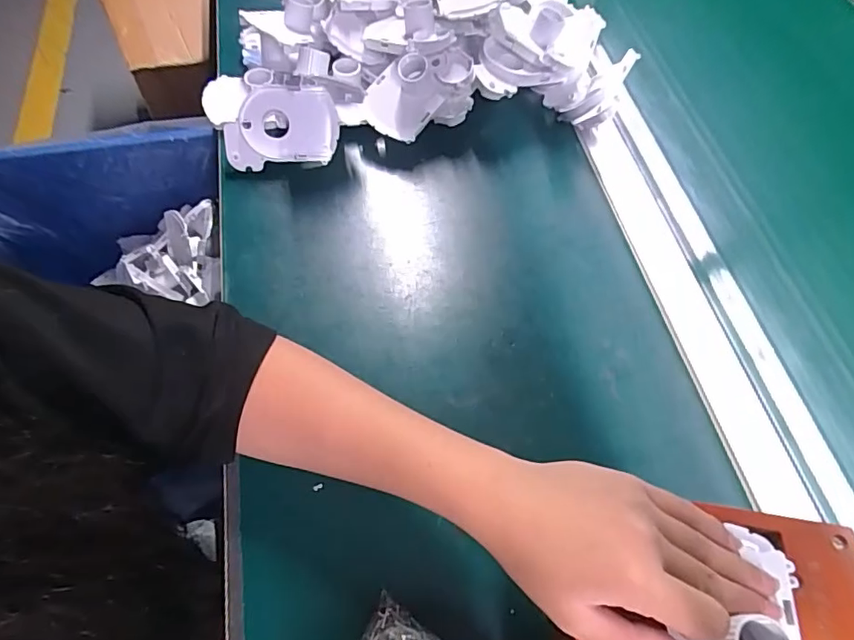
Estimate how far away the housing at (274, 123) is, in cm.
47.6
